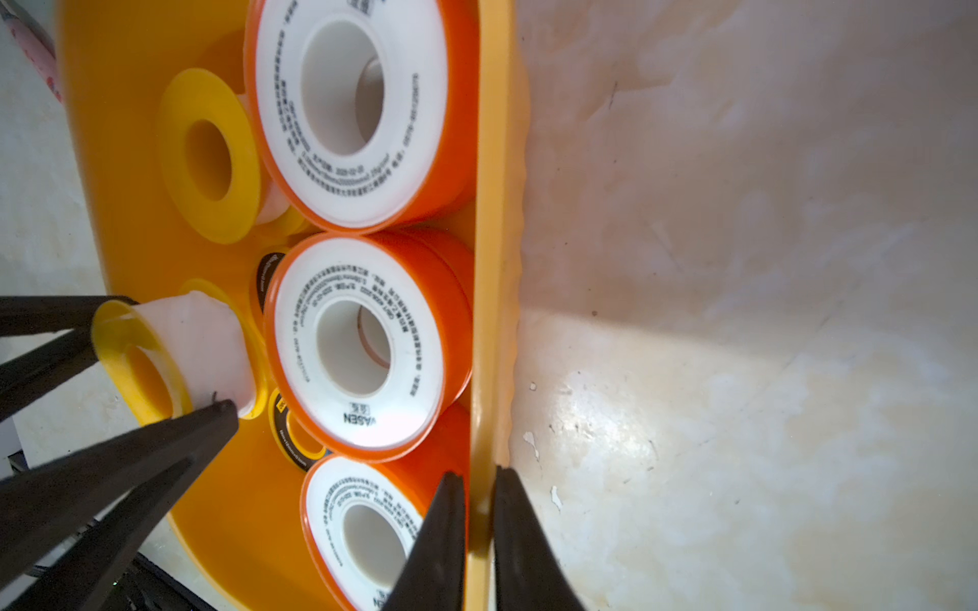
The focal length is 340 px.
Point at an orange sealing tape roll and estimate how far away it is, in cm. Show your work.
Position in the image: (368, 306)
Edge pixels: (368, 237), (368, 461)
Span in pixels = 461 − 237 = 224 px
Physical span ≈ 7.1 cm
Distance from the camera = focal length × physical span ÷ span in pixels = 340 × 7.1 ÷ 224 = 10.8 cm
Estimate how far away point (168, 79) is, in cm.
14.2
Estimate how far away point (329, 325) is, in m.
0.120
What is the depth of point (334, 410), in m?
0.120
